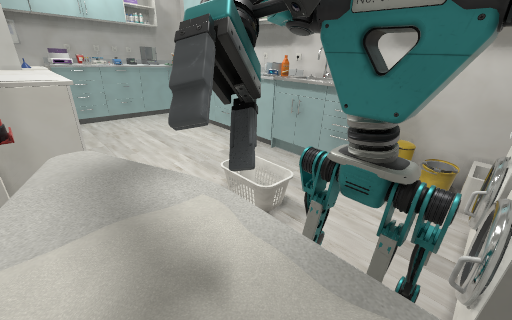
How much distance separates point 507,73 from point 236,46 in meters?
2.726

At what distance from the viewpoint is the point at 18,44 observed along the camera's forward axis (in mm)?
3438

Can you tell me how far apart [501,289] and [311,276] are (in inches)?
32.09

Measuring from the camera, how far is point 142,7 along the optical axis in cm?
423.1

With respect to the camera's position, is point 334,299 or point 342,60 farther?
point 342,60

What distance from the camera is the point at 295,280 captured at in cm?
27.2

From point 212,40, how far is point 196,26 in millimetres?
16

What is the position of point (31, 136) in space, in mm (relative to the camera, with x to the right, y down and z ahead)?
(-1582, -166, 1673)

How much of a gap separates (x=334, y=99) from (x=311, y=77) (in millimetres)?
767

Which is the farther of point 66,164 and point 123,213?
point 66,164

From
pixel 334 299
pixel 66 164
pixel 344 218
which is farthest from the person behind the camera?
pixel 344 218

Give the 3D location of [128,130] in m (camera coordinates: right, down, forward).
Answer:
(-1.959, -0.453, 3.650)

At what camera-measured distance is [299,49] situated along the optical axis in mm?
3174

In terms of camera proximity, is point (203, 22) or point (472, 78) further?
point (472, 78)

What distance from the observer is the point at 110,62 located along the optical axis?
14.028 ft

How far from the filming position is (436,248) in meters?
0.561

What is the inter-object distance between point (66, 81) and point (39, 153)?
0.561 metres

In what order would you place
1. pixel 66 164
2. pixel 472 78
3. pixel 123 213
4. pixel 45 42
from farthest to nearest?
1. pixel 45 42
2. pixel 472 78
3. pixel 66 164
4. pixel 123 213

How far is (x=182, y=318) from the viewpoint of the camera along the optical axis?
229mm

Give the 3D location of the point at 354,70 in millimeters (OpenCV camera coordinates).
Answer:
(209, -189, 503)

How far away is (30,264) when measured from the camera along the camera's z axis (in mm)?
278

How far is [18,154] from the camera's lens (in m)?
1.655

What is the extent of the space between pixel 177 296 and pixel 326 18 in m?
0.573
